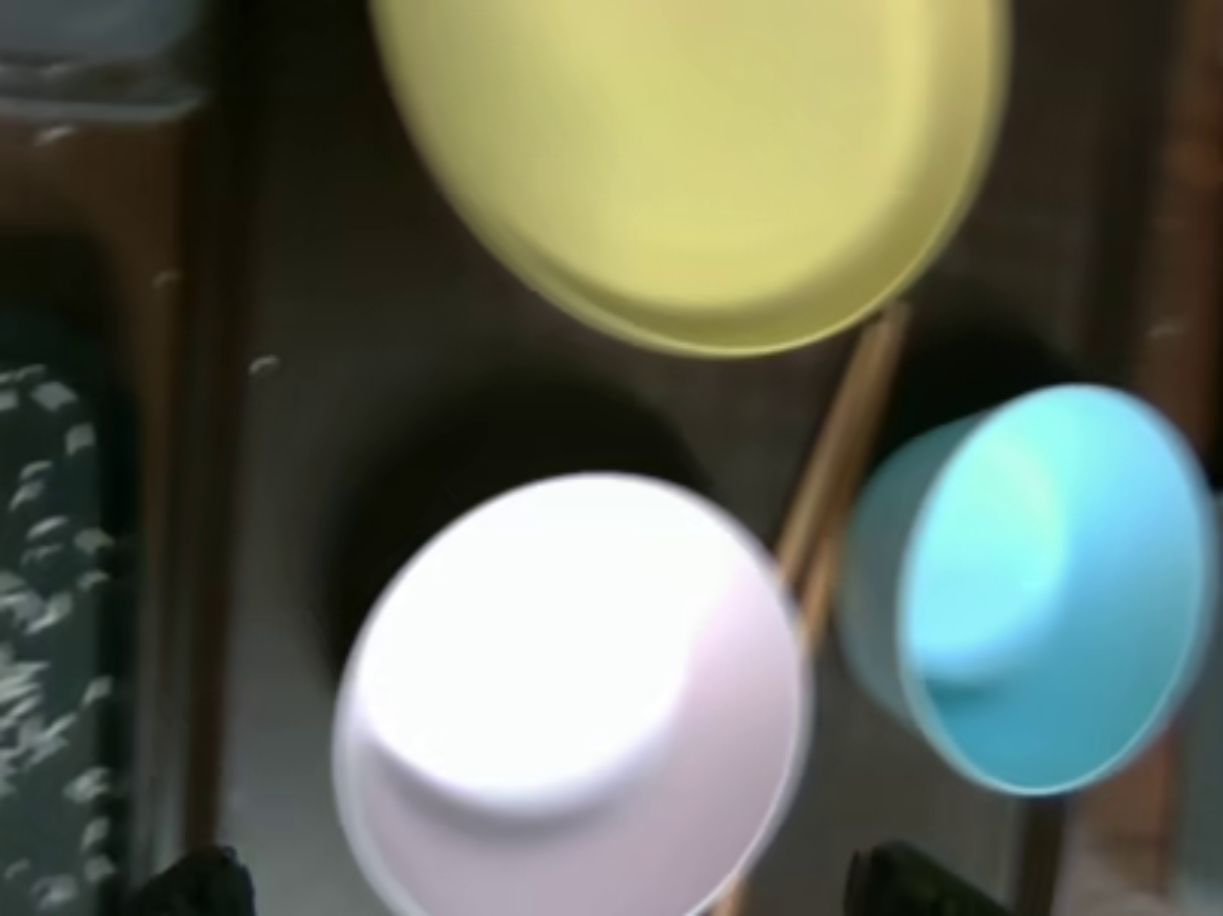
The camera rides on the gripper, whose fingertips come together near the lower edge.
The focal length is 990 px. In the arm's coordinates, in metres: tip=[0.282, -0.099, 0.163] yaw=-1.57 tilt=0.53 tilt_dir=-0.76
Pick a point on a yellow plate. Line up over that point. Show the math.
Yellow plate: at (708, 156)
Spot straight below the gripper: (293, 626)
Offset right in the image ≈ 0.116 m
Offset up in the image ≈ 0.129 m
Image right, in the arm's axes = (cos(yaw), sin(yaw)) = (cos(-1.57), sin(-1.57)) = (0.001, -1.000)
Image up, in the arm's axes = (-sin(yaw), cos(yaw)) = (1.000, 0.001)
Move = offset right · image right + offset up · image up = 0.116 · (0.001, -1.000) + 0.129 · (1.000, 0.001) = (0.129, -0.116) m
Target = tip + move = (0.282, -0.099) + (0.129, -0.116) = (0.411, -0.215) m
Distance to move = √(0.129² + (-0.116)²) = 0.173 m
Lined up already (within 0.02 m)? 0.173 ≥ 0.02, so no
